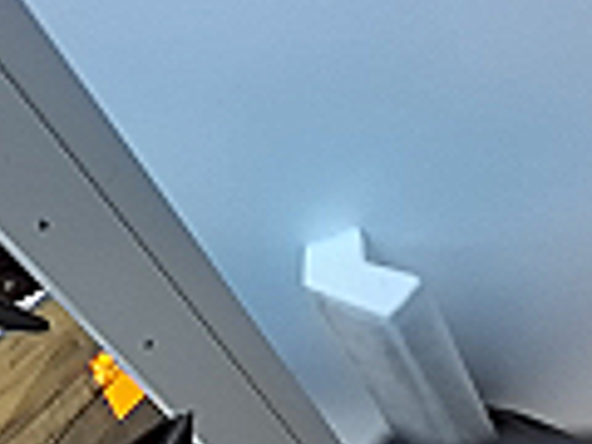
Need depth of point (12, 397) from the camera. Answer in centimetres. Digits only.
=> 225.6
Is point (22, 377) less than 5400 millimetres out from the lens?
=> yes
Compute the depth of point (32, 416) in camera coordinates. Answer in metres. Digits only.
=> 2.017
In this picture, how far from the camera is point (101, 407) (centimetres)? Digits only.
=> 185.0
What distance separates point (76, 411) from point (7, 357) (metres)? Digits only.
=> 1.206
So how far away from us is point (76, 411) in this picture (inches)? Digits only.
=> 74.4
